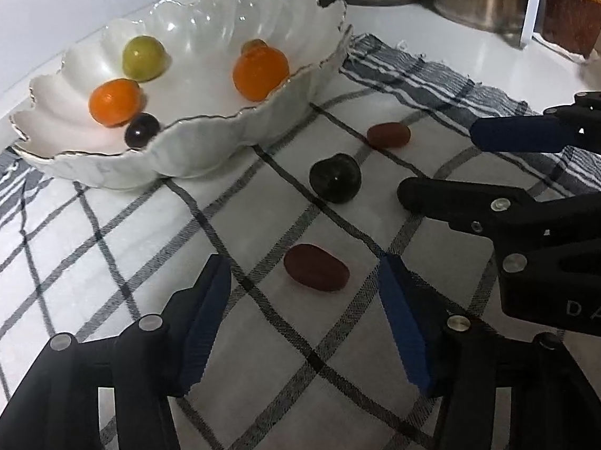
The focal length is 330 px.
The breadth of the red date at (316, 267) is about 1.9 cm.
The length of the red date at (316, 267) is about 3.2 cm.
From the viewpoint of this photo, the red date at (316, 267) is 14.7 cm away.
